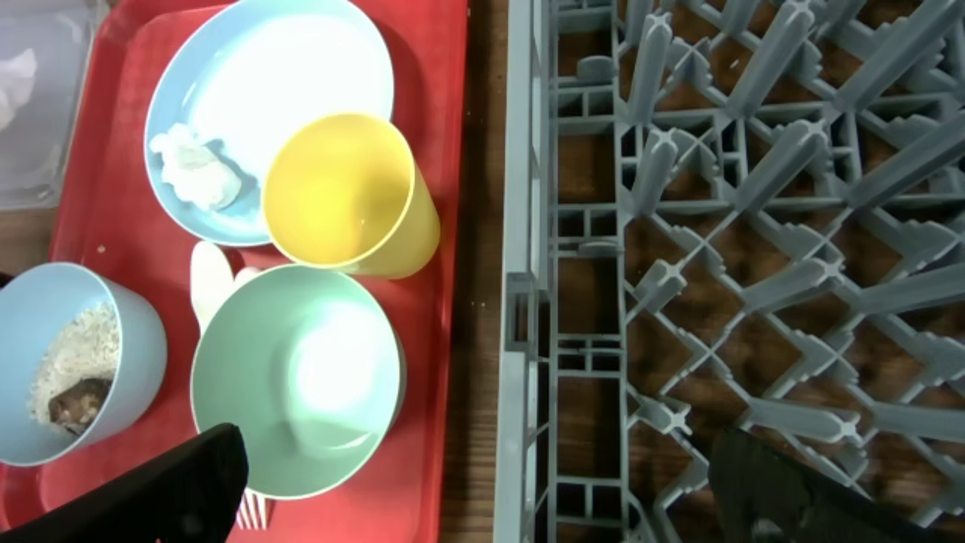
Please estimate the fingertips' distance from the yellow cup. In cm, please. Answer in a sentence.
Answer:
Measured from the fingertips, the yellow cup is 20.9 centimeters away.
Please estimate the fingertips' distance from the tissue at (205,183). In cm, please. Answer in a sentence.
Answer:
Measured from the fingertips, the tissue at (205,183) is 29.7 centimeters away.
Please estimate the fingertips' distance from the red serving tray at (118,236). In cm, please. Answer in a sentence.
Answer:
Measured from the fingertips, the red serving tray is 37.1 centimeters away.
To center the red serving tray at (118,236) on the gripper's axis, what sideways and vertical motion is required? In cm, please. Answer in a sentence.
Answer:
The sideways and vertical offset from the gripper's axis to the red serving tray at (118,236) is 26.3 centimeters to the left and 5.2 centimeters down.
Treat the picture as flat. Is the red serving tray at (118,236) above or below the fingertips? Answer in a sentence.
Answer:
The red serving tray at (118,236) appears above the fingertips in the picture.
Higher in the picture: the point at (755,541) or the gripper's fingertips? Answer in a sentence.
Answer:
The gripper's fingertips are higher in the picture.
